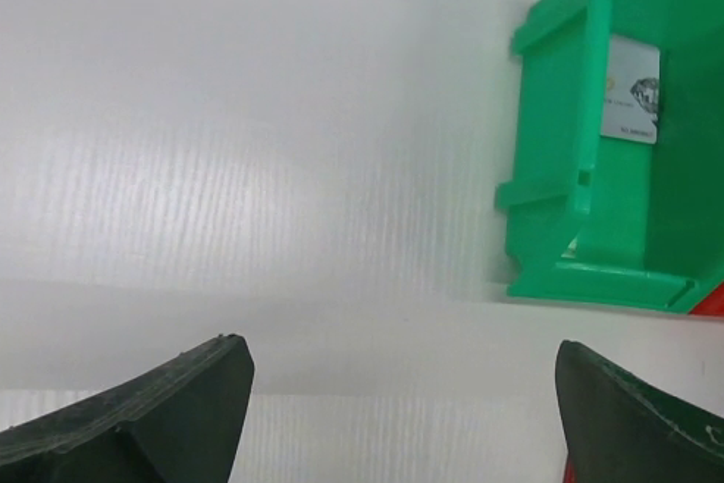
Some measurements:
The axial distance from the jaws to the green bin located at [616, 220] is eighteen centimetres.
In the photo, the green bin located at [616, 220] is found to the right of the gripper.
